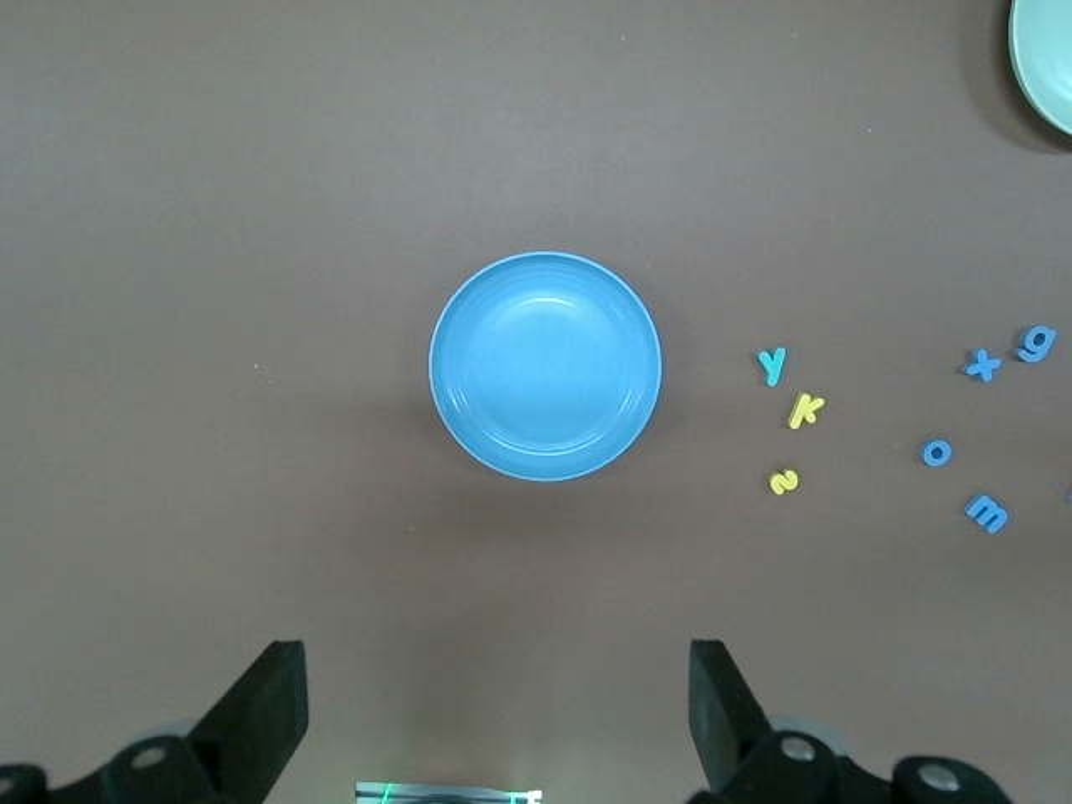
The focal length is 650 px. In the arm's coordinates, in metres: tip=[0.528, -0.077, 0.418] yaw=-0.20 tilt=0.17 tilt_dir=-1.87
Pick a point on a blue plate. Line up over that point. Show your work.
Blue plate: pixel (545, 360)
Where the gripper would land: (536, 359)
Error right in the picture ≈ 0.007 m
Error up in the picture ≈ -0.002 m
Picture right, in the arm's axes = (cos(yaw), sin(yaw)) = (cos(-0.20), sin(-0.20)) = (0.980, -0.199)
Picture up, in the arm's axes = (-sin(yaw), cos(yaw)) = (0.199, 0.980)
Move = error right · picture right + error up · picture up = 0.007 · (0.980, -0.199) + (-0.002) · (0.199, 0.980) = (0.006, -0.003) m
Goal = tip + move = (0.528, -0.077) + (0.006, -0.003) = (0.534, -0.080) m
Distance to move = √(0.006² + (-0.003)²) = 0.007 m
Lined up already (within 0.02 m)? 0.007 < 0.02, so yes
